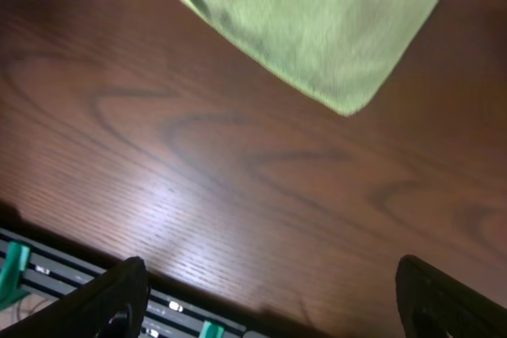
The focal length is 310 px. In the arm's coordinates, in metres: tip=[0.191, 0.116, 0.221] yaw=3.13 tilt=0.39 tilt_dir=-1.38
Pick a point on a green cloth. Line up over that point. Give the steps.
Green cloth: pixel (330, 43)
Going straight down, the gripper lands at: (286, 189)
Offset right in the picture ~ 0.042 m
Offset up in the picture ~ 0.151 m
Picture right, in the arm's axes = (cos(yaw), sin(yaw)) = (cos(3.13), sin(3.13)) = (-1.000, 0.012)
Picture up, in the arm's axes = (-sin(yaw), cos(yaw)) = (-0.012, -1.000)
Move = offset right * picture right + offset up * picture up = 0.042 * (-1.000, 0.012) + 0.151 * (-0.012, -1.000) = (-0.044, -0.150) m
Target = tip + move = (0.191, 0.116) + (-0.044, -0.150) = (0.147, -0.034) m
Distance to move = sqrt((-0.044)**2 + (-0.150)**2) = 0.156 m
Lined up already (within 0.02 m)? 0.156 >= 0.02, so no
